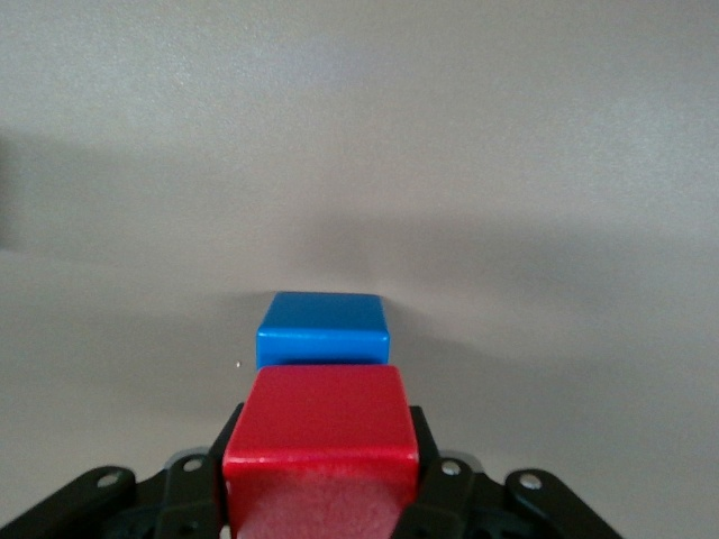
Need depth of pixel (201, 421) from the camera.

22 centimeters.

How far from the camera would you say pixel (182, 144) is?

18 centimeters.

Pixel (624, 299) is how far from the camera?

21 centimeters.

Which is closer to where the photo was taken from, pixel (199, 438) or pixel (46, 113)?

Pixel (46, 113).

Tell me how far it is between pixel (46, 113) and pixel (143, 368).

12 centimeters.

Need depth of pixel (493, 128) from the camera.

18 centimeters.

